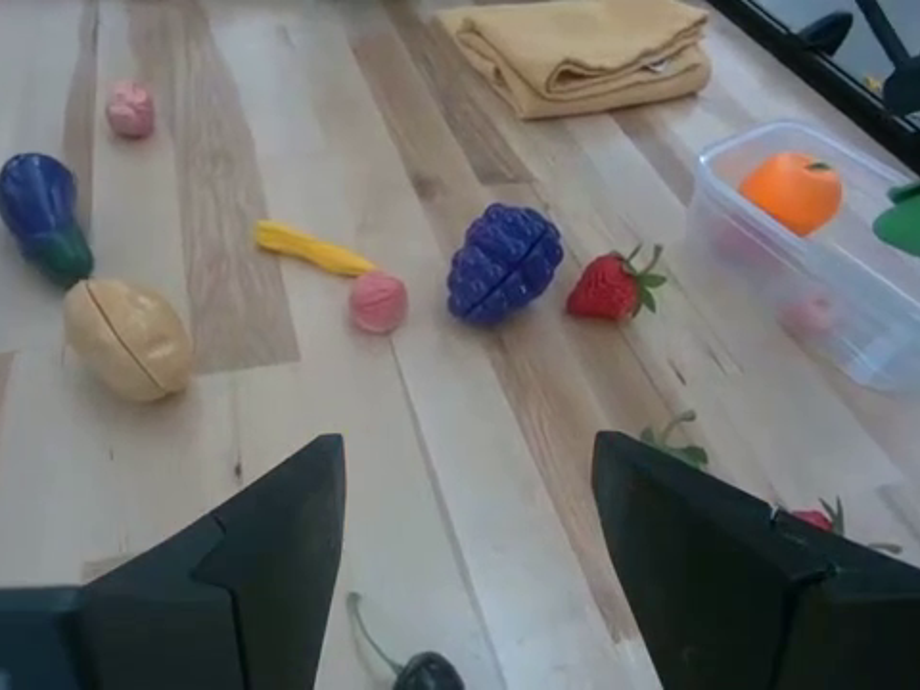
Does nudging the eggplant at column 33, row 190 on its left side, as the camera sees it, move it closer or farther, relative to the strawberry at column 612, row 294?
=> Closer
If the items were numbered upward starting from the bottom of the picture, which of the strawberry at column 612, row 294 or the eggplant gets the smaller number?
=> The strawberry
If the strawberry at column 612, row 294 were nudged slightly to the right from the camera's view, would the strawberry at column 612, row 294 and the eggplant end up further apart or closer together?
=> Further apart
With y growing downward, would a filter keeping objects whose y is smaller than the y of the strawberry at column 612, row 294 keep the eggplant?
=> Yes
